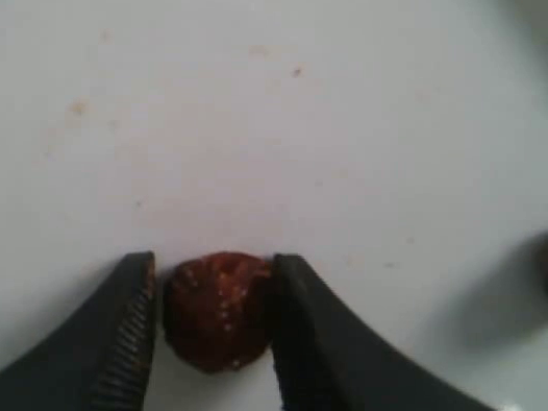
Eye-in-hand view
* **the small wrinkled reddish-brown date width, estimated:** 24 mm
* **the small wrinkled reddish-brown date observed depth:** 105 mm
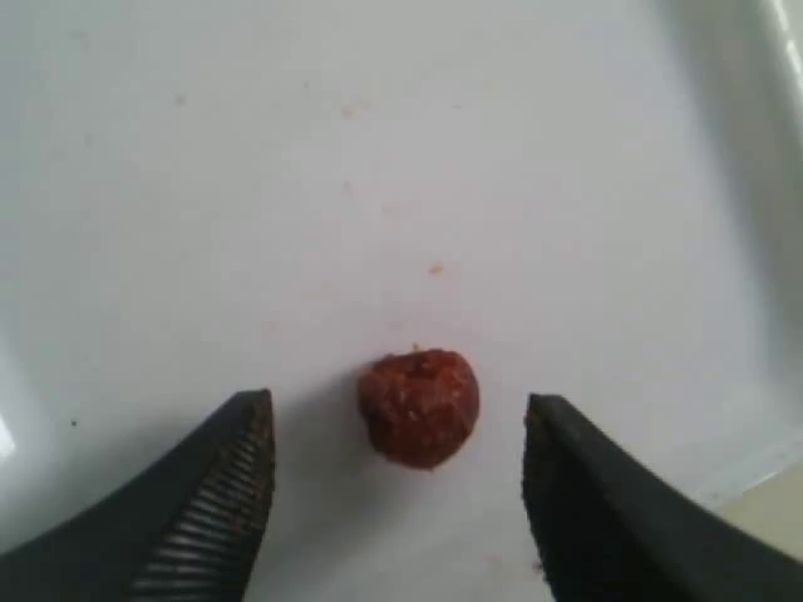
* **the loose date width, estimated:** 25 mm
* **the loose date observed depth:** 119 mm
